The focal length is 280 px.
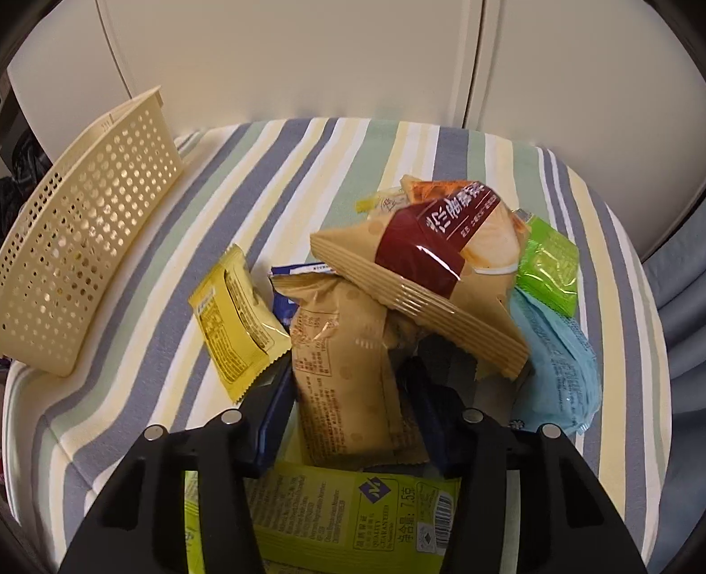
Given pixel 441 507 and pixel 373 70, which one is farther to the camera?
pixel 373 70

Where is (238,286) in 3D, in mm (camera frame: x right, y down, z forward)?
(-62, 0, 140)

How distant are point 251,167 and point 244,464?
250mm

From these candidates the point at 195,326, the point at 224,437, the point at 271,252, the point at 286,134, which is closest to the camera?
the point at 224,437

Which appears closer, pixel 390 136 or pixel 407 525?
pixel 407 525

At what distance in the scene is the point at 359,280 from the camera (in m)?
0.09

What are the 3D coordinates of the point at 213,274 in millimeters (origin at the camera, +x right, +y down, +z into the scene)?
(-84, -8, 151)

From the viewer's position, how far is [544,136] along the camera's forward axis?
0.22 meters

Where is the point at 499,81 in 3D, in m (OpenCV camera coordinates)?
(0.144, -0.203, 0.186)

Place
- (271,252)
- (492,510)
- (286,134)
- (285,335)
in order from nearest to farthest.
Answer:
(492,510), (285,335), (271,252), (286,134)

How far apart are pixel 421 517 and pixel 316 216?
0.19 metres

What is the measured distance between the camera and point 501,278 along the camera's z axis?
88 millimetres

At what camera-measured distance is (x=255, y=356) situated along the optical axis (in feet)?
0.42

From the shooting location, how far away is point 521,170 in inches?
8.61

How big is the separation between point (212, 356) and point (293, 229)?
0.11m

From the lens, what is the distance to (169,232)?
0.669ft

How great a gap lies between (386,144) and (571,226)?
0.632 ft

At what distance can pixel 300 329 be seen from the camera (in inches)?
4.02

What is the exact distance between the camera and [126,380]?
5.59 inches

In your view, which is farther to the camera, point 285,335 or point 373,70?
point 373,70

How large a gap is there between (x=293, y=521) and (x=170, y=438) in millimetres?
51

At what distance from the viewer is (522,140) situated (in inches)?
9.20

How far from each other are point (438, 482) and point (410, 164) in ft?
0.77
